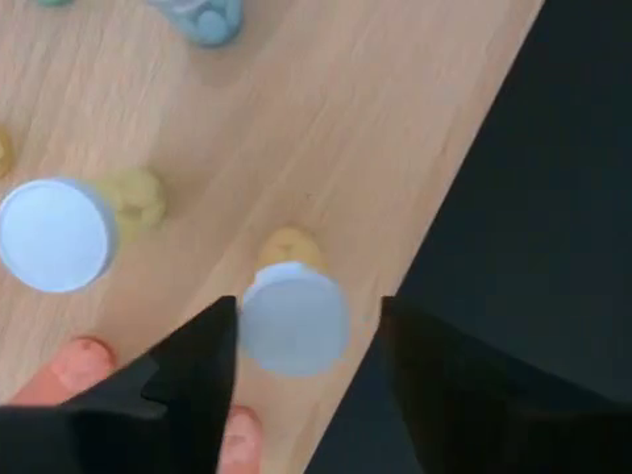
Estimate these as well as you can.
Ranking the point at (52, 320) and the white cap located at (292, 316) by distance from the camera, which comes out farther?
the point at (52, 320)

Tell me the distance from the camera to the point at (75, 215).
0.09 metres

I want the depth gap: how far behind the point at (99, 262) is the point at (342, 420)?
0.13 metres

Give me the depth of the point at (240, 133).
0.14 metres

How far away does the point at (627, 340) sit from the point where this was shot?
0.22 metres

distance from camera to the point at (536, 447)?
0.05 metres

